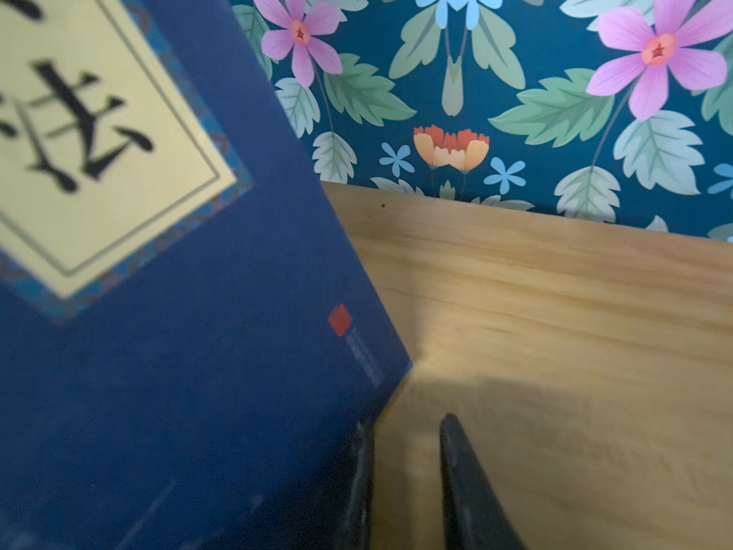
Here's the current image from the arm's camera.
Which vertical edge of the frame is not the closest one to the frontmost navy book, left or right? Answer: Right.
Which way should I slide the picture under the crop box to centre the frontmost navy book, left or right? Answer: Right.
